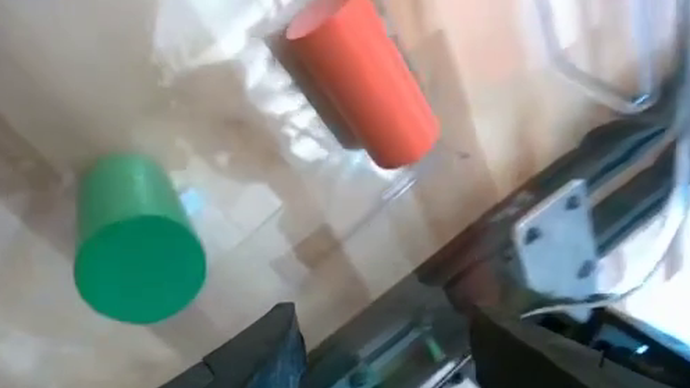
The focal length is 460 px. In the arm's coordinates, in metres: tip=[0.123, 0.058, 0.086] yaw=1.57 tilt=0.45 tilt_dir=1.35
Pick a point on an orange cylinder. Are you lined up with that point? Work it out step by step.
Orange cylinder: pixel (344, 47)
Spot straight below the gripper: (273, 197)
Gap right in the image ≈ 0.020 m
Gap up in the image ≈ 0.058 m
Image right, in the arm's axes = (cos(yaw), sin(yaw)) = (cos(1.57), sin(1.57)) = (0.001, 1.000)
Image up, in the arm's axes = (-sin(yaw), cos(yaw)) = (-1.000, 0.001)
Move = gap right × image right + gap up × image up = 0.020 × (0.001, 1.000) + 0.058 × (-1.000, 0.001) = (-0.058, 0.020) m
Target = tip + move = (0.123, 0.058) + (-0.058, 0.020) = (0.065, 0.078) m
Length of the move = √((-0.058)² + 0.020²) = 0.061 m
Lined up (within 0.02 m)? 0.061 ≥ 0.02, so no
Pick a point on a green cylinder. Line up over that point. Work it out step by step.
Green cylinder: pixel (139, 266)
Spot straight below the gripper: (273, 197)
Gap right in the image ≈ -0.052 m
Gap up in the image ≈ 0.012 m (as if seen from straight overhead; perspective puts the point's pixel below the landing spot)
Image right, in the arm's axes = (cos(yaw), sin(yaw)) = (cos(1.57), sin(1.57)) = (0.001, 1.000)
Image up, in the arm's axes = (-sin(yaw), cos(yaw)) = (-1.000, 0.001)
Move = gap right × image right + gap up × image up = -0.052 × (0.001, 1.000) + 0.012 × (-1.000, 0.001) = (-0.012, -0.052) m
Target = tip + move = (0.123, 0.058) + (-0.012, -0.052) = (0.111, 0.006) m
Length of the move = √((-0.012)² + (-0.052)²) = 0.053 m
Lined up before moving (within 0.02 m)? 0.053 ≥ 0.02, so no
